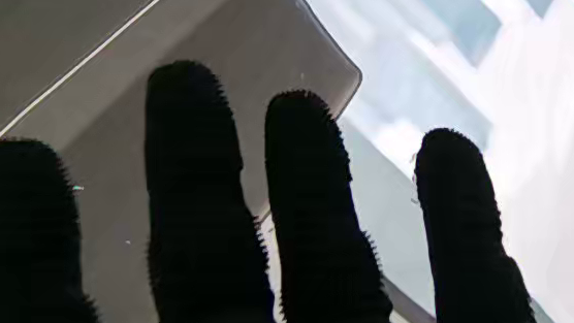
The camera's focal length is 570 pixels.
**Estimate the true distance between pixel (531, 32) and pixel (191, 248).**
Looks like 80.6 cm.

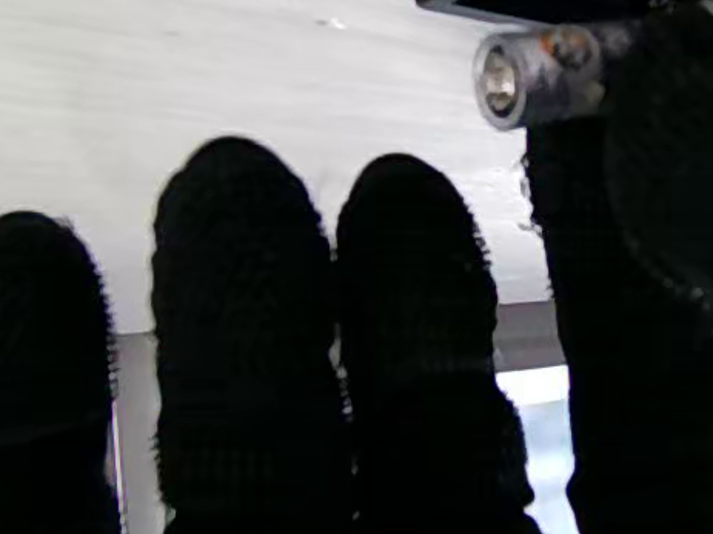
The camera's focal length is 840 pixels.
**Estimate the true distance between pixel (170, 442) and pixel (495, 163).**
Looks like 16.8 cm.

